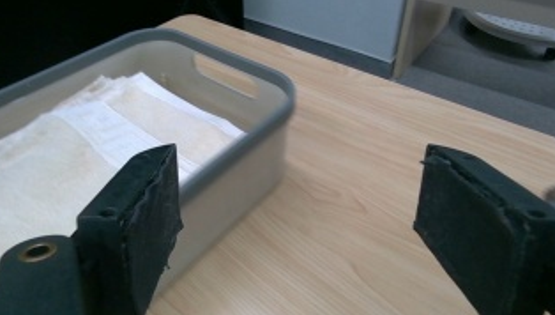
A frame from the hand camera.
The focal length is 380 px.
bin visible?
Yes.
From where this photo was taken, how far away is pixel [119, 276]?
7 centimetres.
